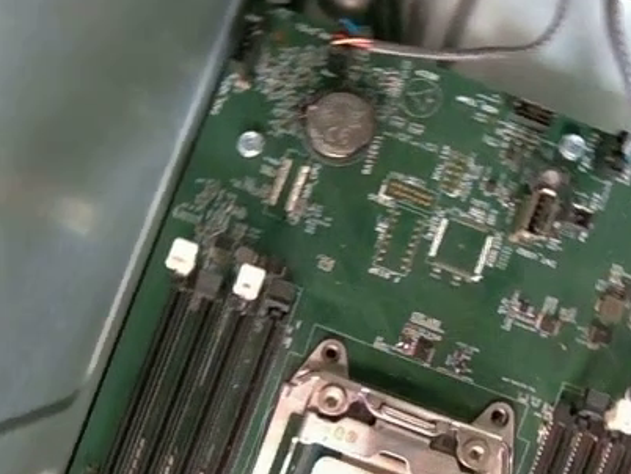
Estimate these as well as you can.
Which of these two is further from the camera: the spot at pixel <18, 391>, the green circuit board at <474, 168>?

Probably the green circuit board at <474, 168>.

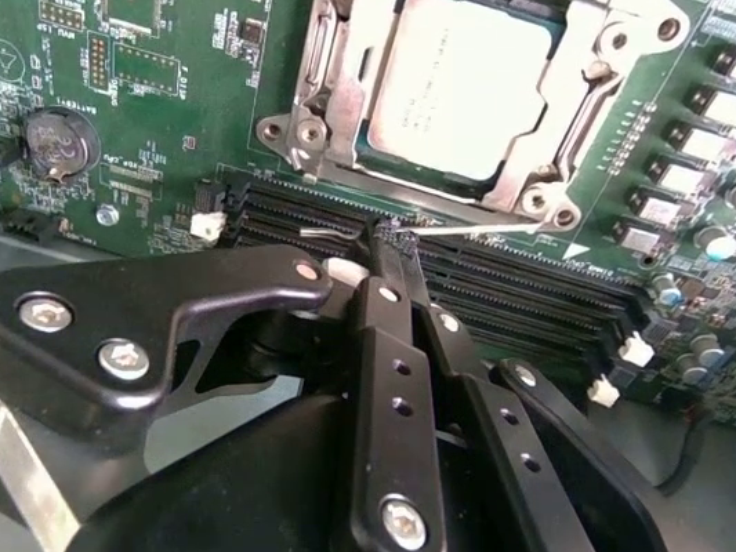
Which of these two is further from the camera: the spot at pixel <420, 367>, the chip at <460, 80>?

Probably the chip at <460, 80>.

